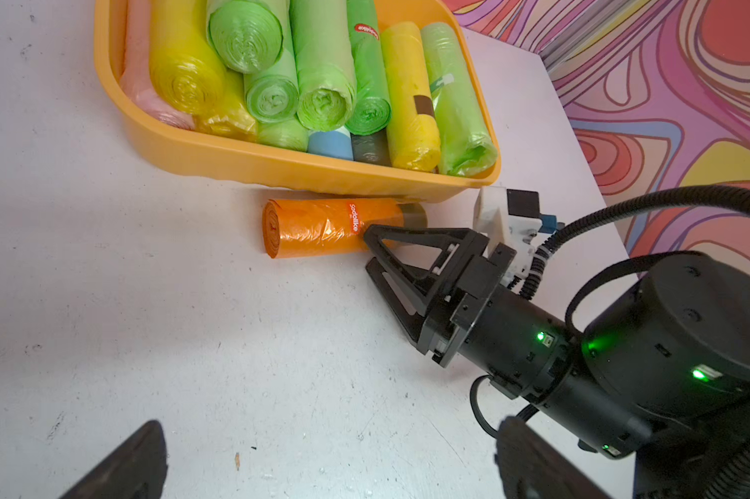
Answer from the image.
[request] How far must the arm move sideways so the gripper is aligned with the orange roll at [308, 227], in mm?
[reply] left by 15 mm
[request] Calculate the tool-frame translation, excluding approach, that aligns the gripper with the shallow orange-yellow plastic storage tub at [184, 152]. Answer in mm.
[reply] left by 92 mm, then up by 43 mm
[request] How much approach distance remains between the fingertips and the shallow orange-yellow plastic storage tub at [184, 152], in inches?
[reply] 6.2 in
